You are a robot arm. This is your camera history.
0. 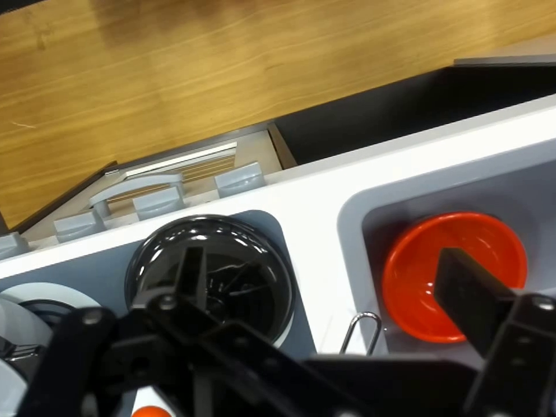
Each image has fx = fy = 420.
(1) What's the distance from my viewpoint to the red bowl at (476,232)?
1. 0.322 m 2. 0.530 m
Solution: 1
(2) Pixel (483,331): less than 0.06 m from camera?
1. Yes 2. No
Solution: 2
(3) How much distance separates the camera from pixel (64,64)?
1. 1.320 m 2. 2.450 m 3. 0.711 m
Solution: 3
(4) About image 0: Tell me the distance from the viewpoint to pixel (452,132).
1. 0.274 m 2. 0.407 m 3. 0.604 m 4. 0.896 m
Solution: 1
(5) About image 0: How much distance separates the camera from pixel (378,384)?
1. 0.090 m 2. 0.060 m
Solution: 1
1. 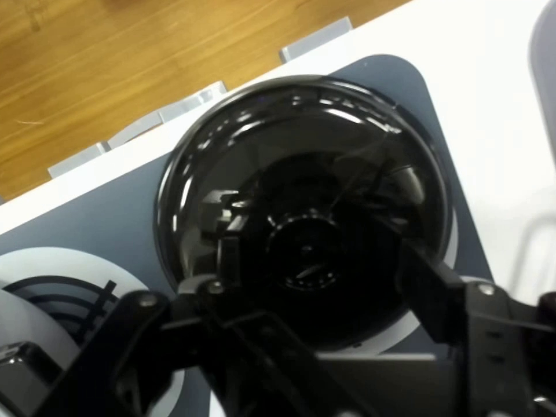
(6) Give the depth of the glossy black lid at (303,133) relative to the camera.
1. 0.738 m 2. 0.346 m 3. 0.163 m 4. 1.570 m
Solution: 3
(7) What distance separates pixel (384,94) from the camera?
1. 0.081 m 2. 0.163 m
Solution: 2
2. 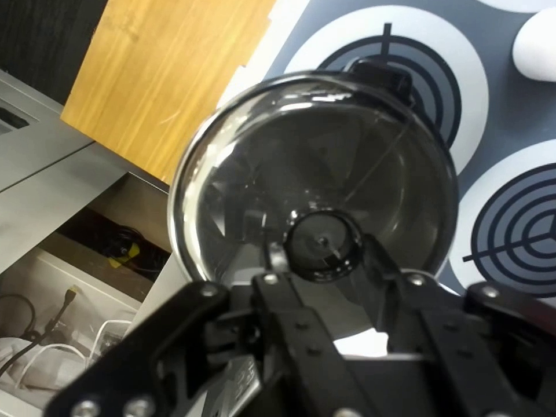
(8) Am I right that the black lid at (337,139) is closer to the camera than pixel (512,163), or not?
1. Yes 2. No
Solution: 1
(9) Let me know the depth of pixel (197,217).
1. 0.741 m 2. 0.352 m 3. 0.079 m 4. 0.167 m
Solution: 4
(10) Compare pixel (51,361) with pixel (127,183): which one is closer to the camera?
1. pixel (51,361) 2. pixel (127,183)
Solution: 1
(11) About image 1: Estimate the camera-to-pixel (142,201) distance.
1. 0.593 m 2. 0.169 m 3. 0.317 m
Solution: 2
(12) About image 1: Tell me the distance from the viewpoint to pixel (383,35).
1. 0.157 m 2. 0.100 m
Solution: 1
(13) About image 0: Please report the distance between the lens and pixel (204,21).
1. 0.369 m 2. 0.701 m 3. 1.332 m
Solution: 2
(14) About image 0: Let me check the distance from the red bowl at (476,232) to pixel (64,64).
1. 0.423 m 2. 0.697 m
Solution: 2
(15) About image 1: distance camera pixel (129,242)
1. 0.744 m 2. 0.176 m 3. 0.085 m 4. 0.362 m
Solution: 2
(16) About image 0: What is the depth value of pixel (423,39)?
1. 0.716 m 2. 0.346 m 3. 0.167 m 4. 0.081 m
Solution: 1
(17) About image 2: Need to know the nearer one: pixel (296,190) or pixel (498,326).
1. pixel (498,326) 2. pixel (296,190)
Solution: 1
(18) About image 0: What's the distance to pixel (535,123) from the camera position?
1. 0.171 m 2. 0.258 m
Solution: 2
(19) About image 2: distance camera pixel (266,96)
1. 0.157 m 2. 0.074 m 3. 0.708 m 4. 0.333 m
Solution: 1
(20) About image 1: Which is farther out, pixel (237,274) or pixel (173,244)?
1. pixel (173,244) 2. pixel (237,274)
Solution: 1
